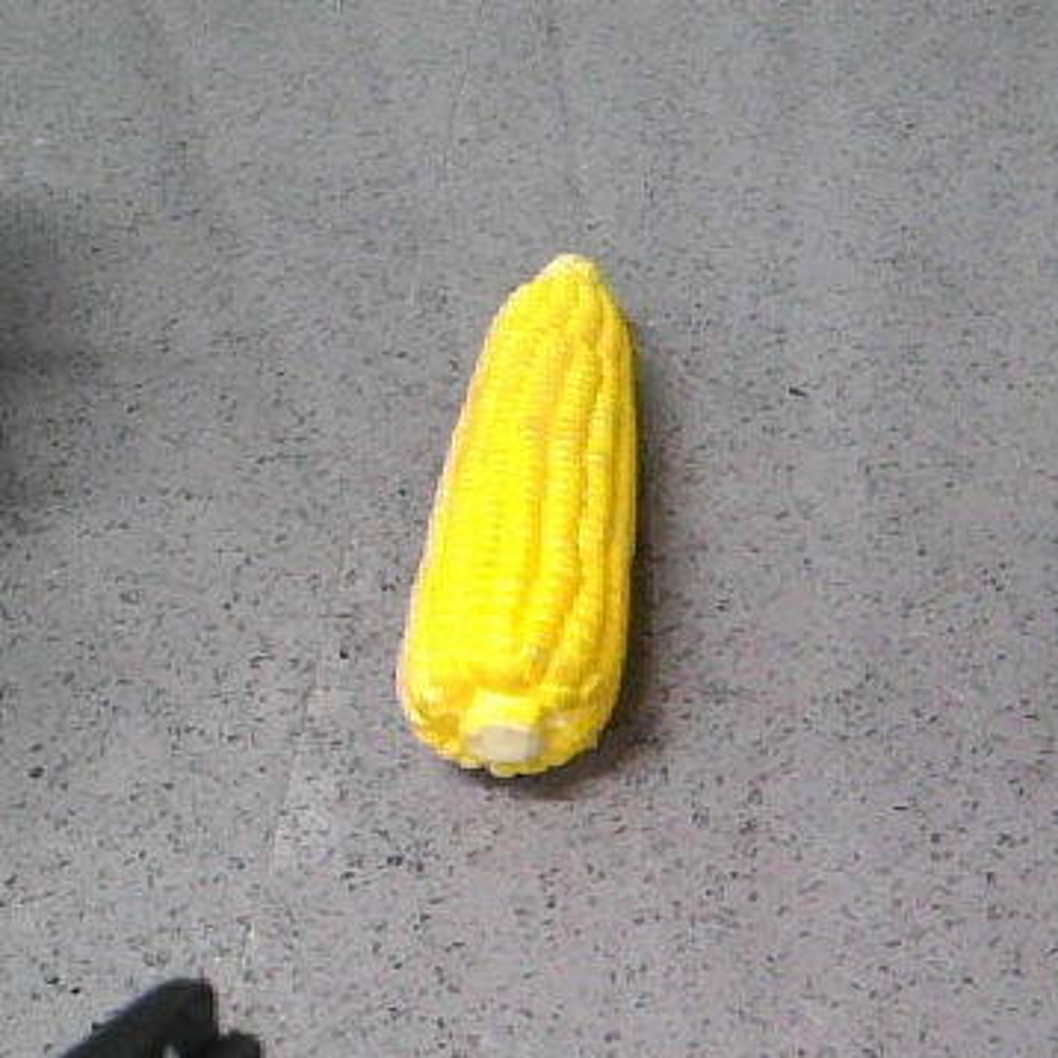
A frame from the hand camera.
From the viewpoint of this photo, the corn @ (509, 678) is 12.3 in away.
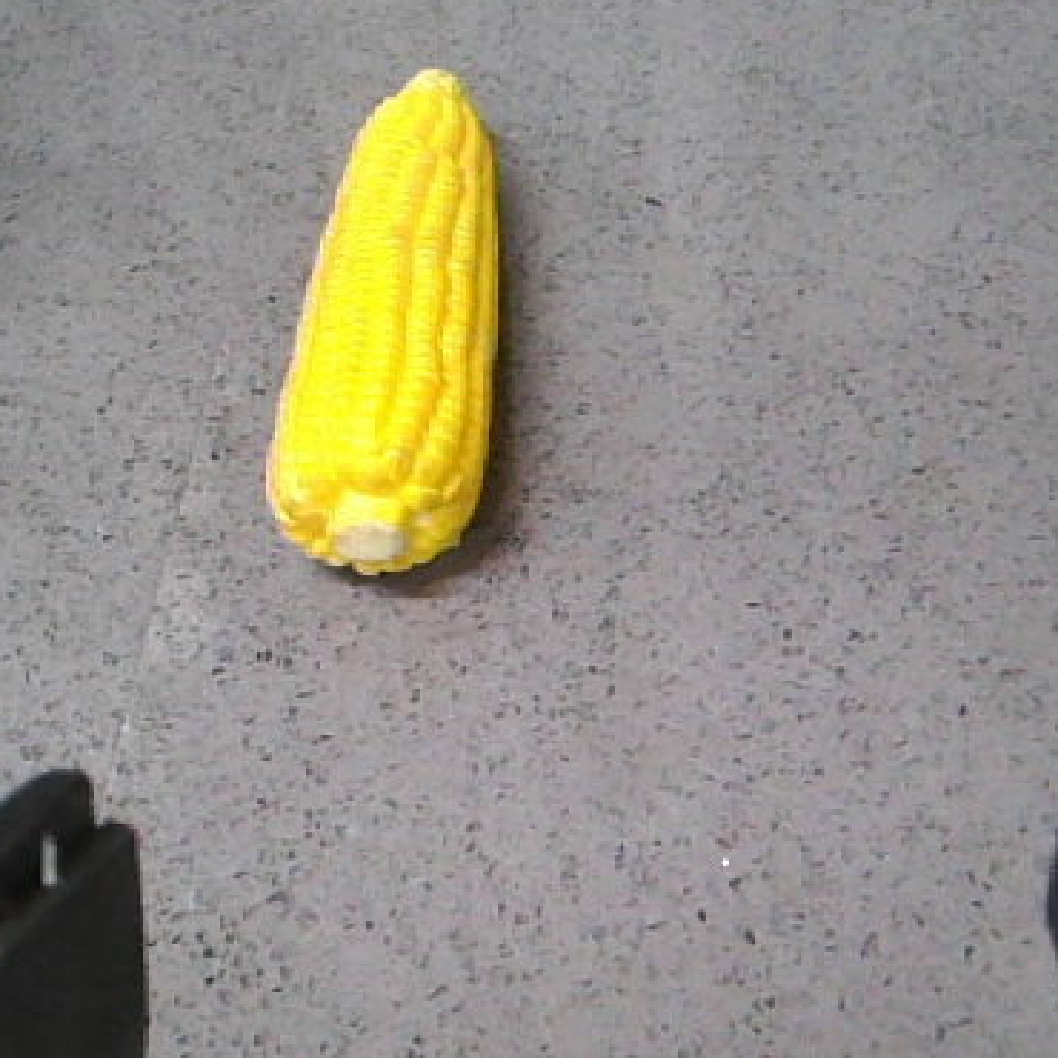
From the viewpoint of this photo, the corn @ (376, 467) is 12.2 in away.
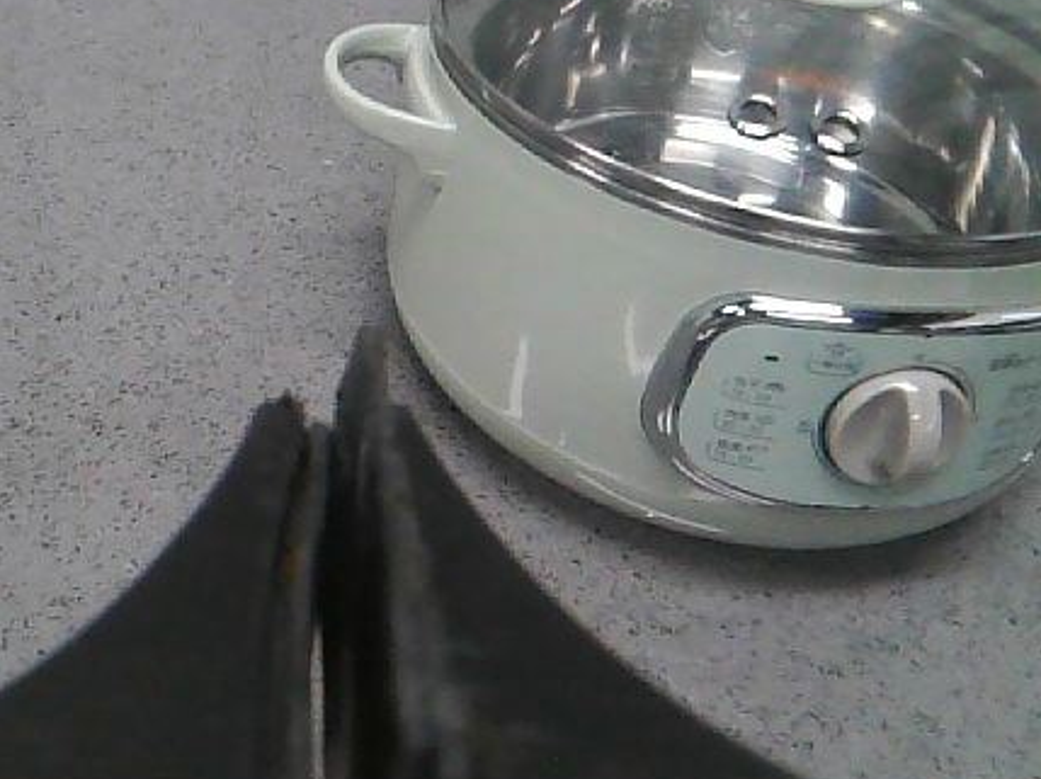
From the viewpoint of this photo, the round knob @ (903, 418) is 12.8 in away.
